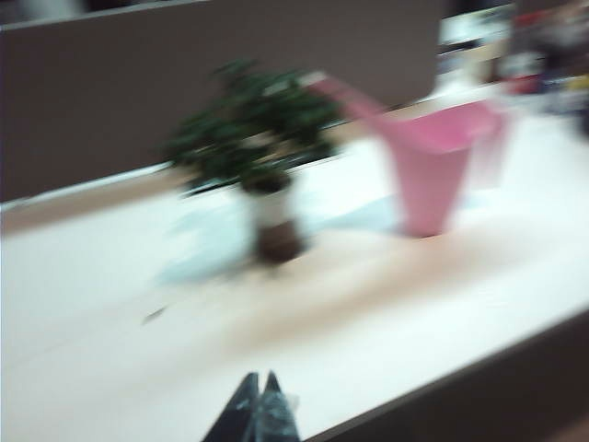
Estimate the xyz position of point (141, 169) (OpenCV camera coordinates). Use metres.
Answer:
(-0.368, -0.119, 0.958)

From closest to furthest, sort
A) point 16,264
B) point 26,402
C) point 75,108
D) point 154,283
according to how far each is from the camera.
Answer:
point 26,402 < point 154,283 < point 16,264 < point 75,108

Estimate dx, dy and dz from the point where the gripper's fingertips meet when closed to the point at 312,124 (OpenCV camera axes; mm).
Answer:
(22, -159, 425)

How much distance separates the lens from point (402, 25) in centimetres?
102.3

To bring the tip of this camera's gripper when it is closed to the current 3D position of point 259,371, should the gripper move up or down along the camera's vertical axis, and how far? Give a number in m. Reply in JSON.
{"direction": "down", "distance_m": 0.161}

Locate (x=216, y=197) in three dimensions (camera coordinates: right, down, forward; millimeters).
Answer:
(-182, -52, 888)

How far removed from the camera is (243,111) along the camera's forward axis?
0.56 metres

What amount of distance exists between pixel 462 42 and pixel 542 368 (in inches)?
42.71

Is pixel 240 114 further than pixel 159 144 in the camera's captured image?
No

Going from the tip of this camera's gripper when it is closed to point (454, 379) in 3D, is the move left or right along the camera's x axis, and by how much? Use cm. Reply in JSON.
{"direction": "right", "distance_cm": 20.6}

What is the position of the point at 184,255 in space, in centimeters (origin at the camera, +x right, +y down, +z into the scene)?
(-21.1, 6.0, 74.7)

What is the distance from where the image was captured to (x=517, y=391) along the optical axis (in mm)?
1198

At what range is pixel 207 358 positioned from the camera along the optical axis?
0.58 meters

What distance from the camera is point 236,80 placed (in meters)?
0.55

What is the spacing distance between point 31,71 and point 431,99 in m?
0.99

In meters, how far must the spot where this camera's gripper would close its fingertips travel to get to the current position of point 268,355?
0.50

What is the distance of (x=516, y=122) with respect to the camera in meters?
1.08

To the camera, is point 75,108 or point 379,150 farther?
point 379,150

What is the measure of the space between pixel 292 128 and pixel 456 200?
1.053ft

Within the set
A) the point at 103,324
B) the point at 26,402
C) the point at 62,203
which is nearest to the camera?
the point at 26,402

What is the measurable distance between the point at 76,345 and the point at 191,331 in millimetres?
165

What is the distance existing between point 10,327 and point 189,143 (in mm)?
415

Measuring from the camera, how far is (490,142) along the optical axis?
0.68m

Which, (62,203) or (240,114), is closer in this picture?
(240,114)

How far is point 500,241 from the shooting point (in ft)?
2.39

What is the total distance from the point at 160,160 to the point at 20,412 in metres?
0.58

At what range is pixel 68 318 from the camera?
65.0cm
